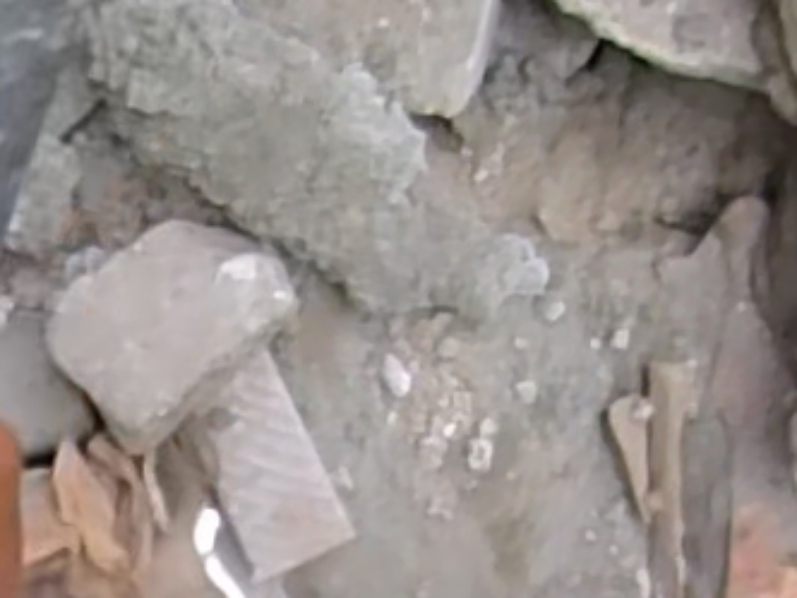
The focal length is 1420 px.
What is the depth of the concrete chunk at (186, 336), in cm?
72.5
